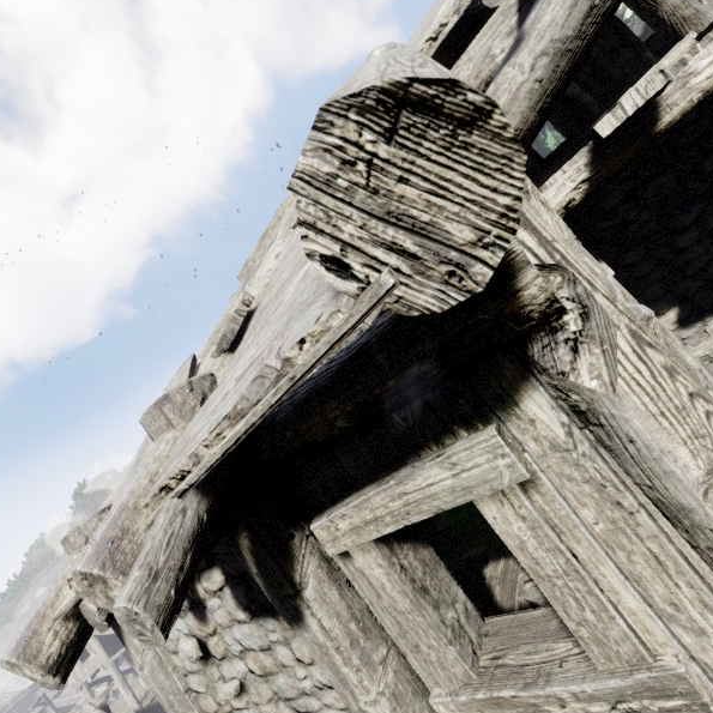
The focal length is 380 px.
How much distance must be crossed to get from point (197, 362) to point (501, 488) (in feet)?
17.1

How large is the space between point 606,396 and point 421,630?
1.77 metres

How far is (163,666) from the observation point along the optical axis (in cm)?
370

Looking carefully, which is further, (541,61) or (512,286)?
(541,61)

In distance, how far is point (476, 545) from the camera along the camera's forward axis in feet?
16.9

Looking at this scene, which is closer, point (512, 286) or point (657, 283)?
point (512, 286)

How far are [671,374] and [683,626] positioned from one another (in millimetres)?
1077

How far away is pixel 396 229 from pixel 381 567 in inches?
79.4

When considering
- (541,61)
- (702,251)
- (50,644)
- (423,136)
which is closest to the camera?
(423,136)

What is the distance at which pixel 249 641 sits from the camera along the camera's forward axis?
302cm

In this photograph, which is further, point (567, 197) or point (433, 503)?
point (567, 197)

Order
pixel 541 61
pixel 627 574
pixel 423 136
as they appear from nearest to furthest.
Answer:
pixel 423 136 → pixel 627 574 → pixel 541 61

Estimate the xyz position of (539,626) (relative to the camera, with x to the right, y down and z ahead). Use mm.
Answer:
(1037, 1522, 2220)

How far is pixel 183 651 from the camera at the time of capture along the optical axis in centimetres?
332

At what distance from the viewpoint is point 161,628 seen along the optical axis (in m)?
1.45

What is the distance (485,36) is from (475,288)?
8380mm

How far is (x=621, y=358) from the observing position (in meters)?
1.37

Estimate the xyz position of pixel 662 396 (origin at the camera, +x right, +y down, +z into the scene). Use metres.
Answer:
(1.07, 0.14, 1.35)

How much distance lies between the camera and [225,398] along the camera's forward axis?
1.64 metres

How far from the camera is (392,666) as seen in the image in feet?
7.73

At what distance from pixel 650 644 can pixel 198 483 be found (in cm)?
211

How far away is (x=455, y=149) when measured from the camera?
2.68ft

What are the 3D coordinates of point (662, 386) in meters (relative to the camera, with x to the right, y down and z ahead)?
(1.07, 0.10, 1.35)
